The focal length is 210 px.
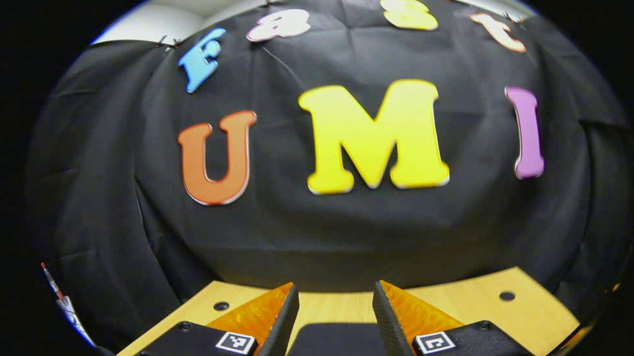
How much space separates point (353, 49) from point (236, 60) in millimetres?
345

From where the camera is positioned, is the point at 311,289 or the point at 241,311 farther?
the point at 311,289

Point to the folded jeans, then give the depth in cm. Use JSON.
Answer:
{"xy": [335, 355], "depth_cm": 26.1}

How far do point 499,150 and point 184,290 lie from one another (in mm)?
1150

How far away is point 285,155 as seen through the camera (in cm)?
48.6

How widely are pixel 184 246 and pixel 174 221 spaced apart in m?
0.107

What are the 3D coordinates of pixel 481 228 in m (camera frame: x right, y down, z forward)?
(0.413, 0.133, 0.391)

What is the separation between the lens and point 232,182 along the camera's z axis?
51.8 cm

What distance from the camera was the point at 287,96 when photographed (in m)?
0.478

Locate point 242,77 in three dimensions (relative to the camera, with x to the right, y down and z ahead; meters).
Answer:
(-0.219, -0.330, 0.507)

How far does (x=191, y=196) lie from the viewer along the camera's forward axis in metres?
0.546

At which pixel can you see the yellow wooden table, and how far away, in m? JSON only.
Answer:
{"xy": [479, 304], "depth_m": 0.300}

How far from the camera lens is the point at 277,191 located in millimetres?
491

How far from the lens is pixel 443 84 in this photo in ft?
1.307

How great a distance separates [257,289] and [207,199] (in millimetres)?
346

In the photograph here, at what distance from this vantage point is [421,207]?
41.7cm

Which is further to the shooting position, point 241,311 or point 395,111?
point 395,111

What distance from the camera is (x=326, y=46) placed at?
44.8 cm
